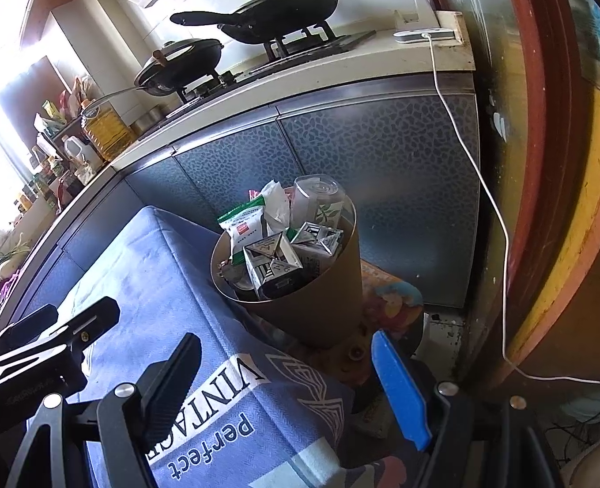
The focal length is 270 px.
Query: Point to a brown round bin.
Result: x=319, y=299
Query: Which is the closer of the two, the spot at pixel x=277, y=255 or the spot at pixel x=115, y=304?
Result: The spot at pixel x=115, y=304
